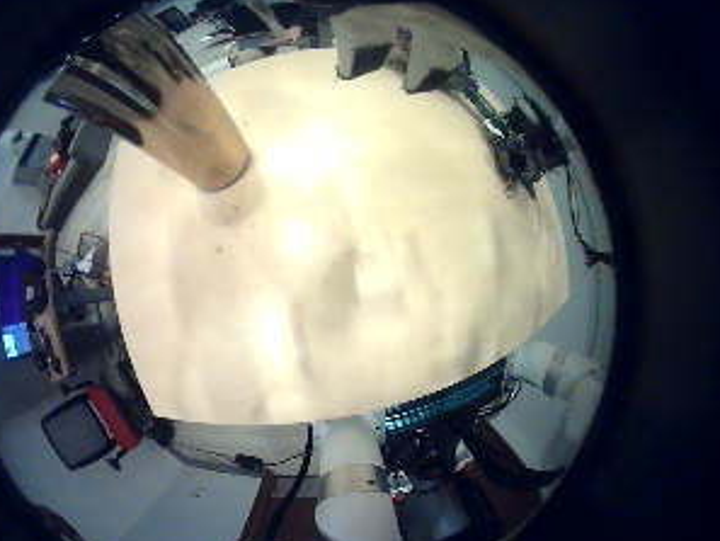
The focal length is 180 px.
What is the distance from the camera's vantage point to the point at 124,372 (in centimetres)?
36.8

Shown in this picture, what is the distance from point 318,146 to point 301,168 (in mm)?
47

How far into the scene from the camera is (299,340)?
0.222m

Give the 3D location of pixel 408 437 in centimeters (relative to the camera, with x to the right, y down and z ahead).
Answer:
(14.6, 34.7, 31.3)

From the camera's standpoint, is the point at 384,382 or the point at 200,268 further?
the point at 384,382

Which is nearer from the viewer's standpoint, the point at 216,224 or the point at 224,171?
the point at 224,171

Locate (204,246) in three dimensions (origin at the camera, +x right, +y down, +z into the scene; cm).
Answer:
(-21.6, -4.4, 19.7)

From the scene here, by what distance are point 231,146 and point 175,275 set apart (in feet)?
0.693

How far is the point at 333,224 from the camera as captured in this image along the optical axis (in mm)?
242

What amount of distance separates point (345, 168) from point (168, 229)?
0.977ft

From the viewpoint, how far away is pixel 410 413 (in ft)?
1.035

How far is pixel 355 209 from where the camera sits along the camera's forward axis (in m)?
0.250

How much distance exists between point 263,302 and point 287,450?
1269 mm

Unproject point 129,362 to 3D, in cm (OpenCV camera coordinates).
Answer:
(-153.4, 63.3, 44.1)

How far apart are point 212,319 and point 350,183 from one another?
0.281m

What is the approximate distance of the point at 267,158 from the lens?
0.228 m

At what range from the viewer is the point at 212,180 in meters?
0.174

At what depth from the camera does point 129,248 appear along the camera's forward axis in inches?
5.99

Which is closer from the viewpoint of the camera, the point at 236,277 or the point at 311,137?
the point at 236,277

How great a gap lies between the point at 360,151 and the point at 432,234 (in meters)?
0.157

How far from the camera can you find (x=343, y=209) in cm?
24.6
